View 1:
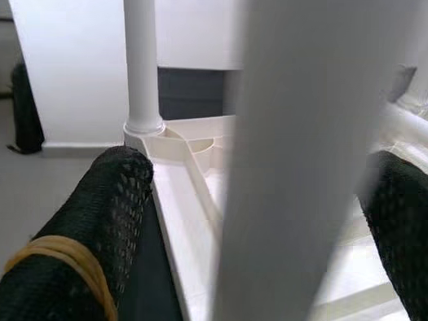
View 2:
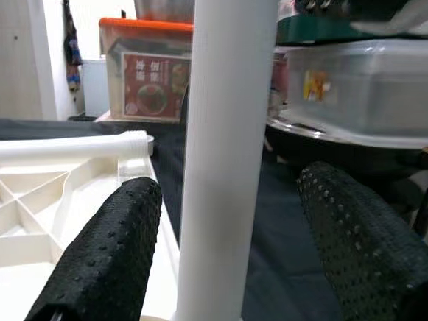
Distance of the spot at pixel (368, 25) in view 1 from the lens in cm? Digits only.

5.9

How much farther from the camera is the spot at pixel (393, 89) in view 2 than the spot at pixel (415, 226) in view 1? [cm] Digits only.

32.3

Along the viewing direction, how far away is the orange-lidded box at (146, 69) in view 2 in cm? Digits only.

81.2

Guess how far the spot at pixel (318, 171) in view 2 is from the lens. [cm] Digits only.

9.5

